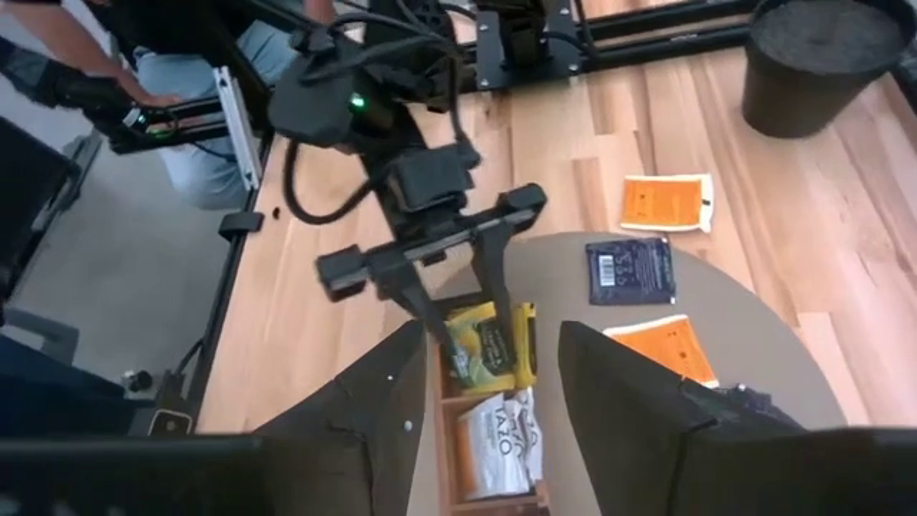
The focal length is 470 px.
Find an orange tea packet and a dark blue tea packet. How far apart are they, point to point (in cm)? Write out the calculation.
Orange tea packet: pixel (666, 199), depth ≈ 45.7 cm
Dark blue tea packet: pixel (632, 273), depth ≈ 42.9 cm
Gap across the image ≈ 8.5 cm
Depth gap = 45.7 − 42.9 = 2.8 cm
Total distance = √(gap across the image² + depth gap²) = √(8.5² + 2.8²) = 8.9 cm
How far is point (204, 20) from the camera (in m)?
0.518
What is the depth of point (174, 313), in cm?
161.6
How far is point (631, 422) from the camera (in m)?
0.074
